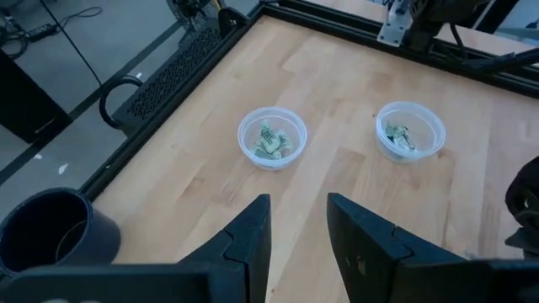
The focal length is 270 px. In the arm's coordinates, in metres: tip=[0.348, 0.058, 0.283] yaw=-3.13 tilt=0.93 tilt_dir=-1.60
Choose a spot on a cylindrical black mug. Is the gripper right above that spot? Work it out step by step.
Cylindrical black mug: at (56, 231)
Going straight down, the gripper lands at: (268, 292)
Gap right in the image ≈ -0.284 m
Gap up in the image ≈ 0.069 m
Image right, in the arm's axes = (cos(yaw), sin(yaw)) = (cos(-3.13), sin(-3.13)) = (-1.000, -0.012)
Image up, in the arm's axes = (-sin(yaw), cos(yaw)) = (0.012, -1.000)
Move = gap right × image right + gap up × image up = -0.284 × (-1.000, -0.012) + 0.069 × (0.012, -1.000) = (0.285, -0.066) m
New position = tip + move = (0.348, 0.058) + (0.285, -0.066) = (0.633, -0.008) m
Distance to move = √(0.285² + (-0.066)²) = 0.293 m
Lined up (within 0.02 m)? 0.293 ≥ 0.02, so no
